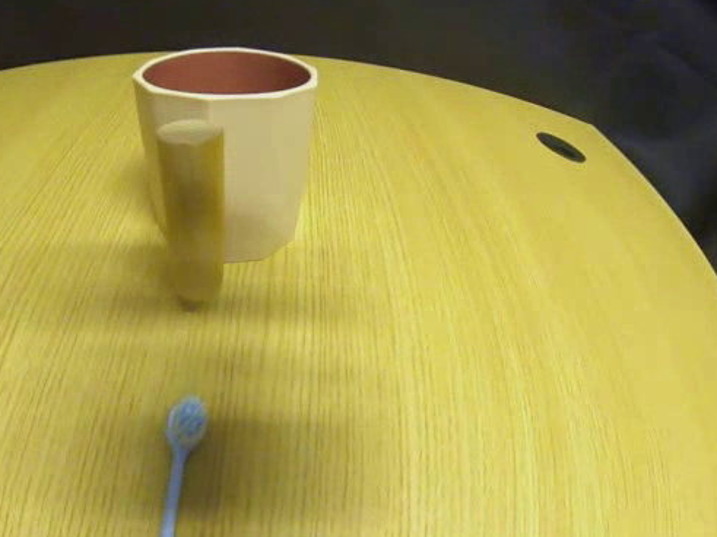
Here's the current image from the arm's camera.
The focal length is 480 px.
thick cylindrical handle (x, y):
(x=194, y=215)
can see the yellow wood-grain desktop:
1
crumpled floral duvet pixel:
crumpled floral duvet not found
